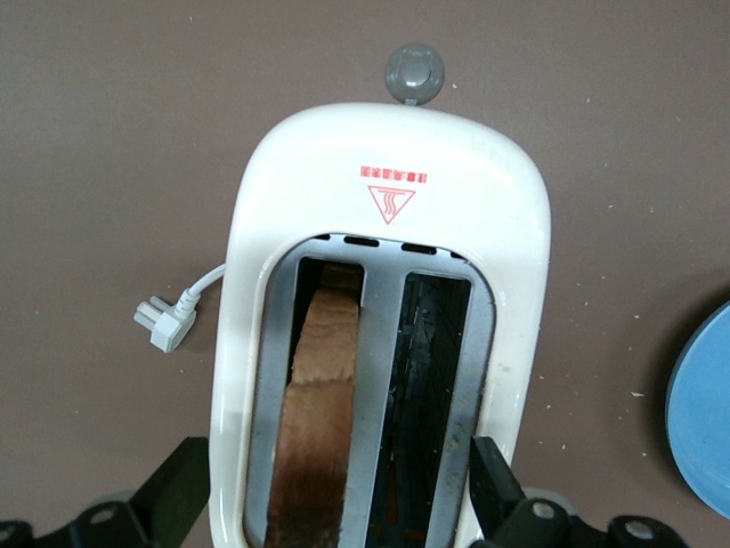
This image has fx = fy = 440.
Between the point at x=519, y=317 and the point at x=691, y=337, the lens is nearest to the point at x=519, y=317.
The estimated distance from the point at x=519, y=317 to the point at x=691, y=337 is 0.220 metres.
Between the point at x=192, y=209 and the point at x=228, y=275, the one that comes first in depth is the point at x=228, y=275.
The point at x=33, y=428 is at a depth of 0.360 metres.
Looking through the camera, the point at x=614, y=48 is about 0.300 metres away.
From the lens, the point at x=635, y=123 is about 0.307 metres away.
